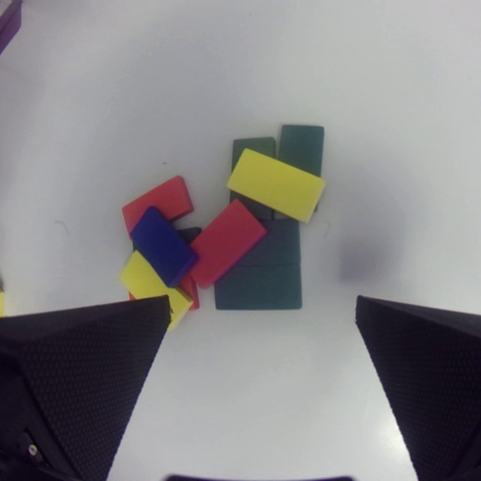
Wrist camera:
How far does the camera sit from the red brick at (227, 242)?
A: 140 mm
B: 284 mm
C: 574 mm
A
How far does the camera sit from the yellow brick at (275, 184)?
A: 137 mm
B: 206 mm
A
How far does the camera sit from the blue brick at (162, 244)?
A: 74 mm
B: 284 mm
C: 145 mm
C
